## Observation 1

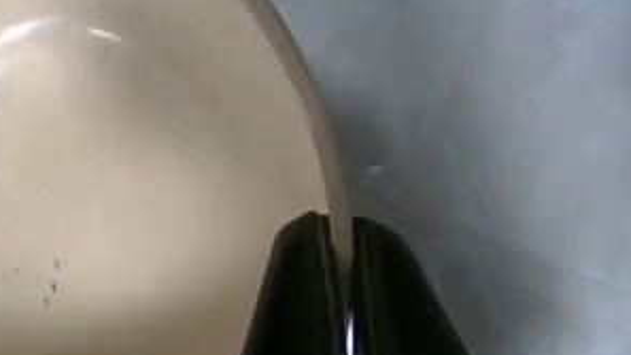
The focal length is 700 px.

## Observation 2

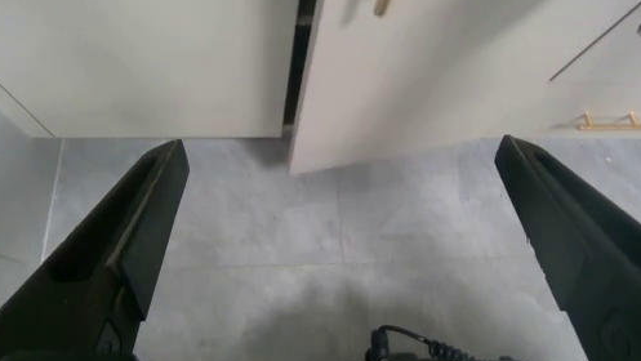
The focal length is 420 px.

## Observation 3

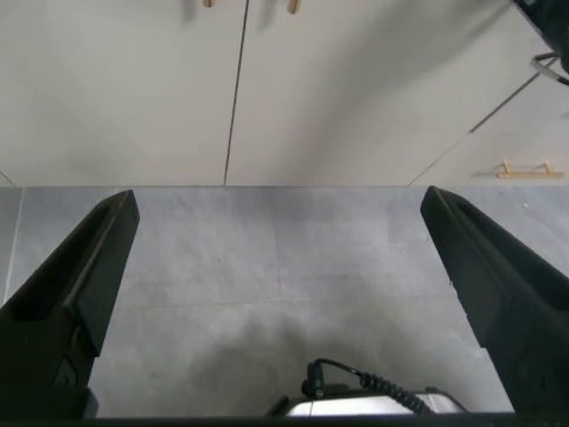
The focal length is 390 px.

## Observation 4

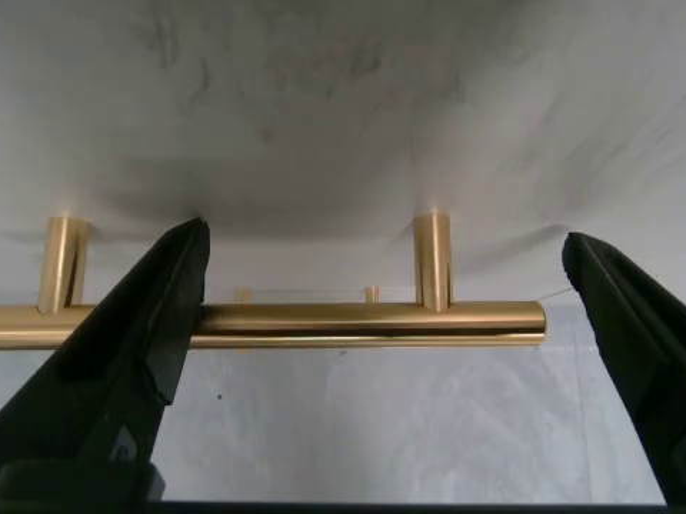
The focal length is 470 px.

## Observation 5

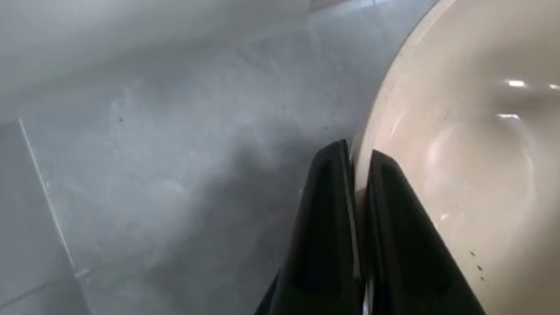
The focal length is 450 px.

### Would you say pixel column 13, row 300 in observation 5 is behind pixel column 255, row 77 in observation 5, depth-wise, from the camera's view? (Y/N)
N

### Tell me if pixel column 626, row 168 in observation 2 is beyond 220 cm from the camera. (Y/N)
N

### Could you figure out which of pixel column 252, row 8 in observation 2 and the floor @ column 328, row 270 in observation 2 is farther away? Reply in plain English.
Between pixel column 252, row 8 in observation 2 and the floor @ column 328, row 270 in observation 2, the more distant from the lens is the floor @ column 328, row 270 in observation 2.

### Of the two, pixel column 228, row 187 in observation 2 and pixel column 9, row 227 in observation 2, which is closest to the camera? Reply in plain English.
Of pixel column 228, row 187 in observation 2 and pixel column 9, row 227 in observation 2, the lower depth value goes to pixel column 9, row 227 in observation 2.

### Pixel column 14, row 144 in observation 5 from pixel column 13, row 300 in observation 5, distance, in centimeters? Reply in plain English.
The real-world distance between pixel column 14, row 144 in observation 5 and pixel column 13, row 300 in observation 5 is approximately 22.7 cm.

